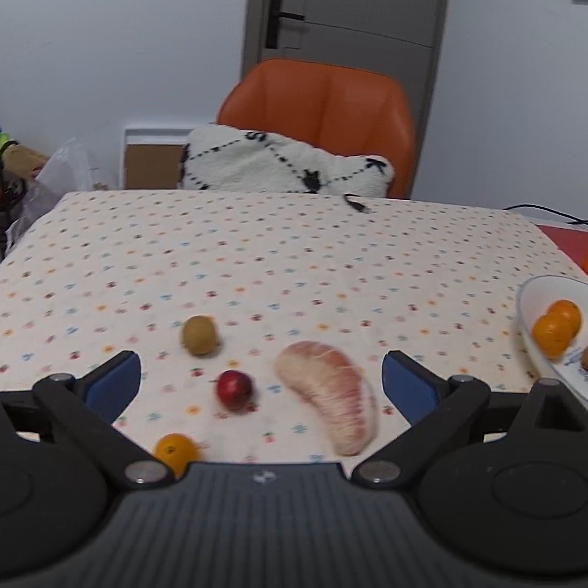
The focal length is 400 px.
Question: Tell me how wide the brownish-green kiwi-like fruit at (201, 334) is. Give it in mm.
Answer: I'd say 26 mm.

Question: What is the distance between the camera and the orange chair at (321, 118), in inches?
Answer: Maybe 36.6 in.

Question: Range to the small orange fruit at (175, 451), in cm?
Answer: The depth is 18.1 cm.

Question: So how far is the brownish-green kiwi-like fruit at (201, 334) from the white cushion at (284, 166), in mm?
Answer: About 633 mm, straight-line.

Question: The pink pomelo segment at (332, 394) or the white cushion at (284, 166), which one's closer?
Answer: The closer one is the pink pomelo segment.

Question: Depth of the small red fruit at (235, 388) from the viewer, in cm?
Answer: The small red fruit at (235, 388) sits about 22.4 cm away.

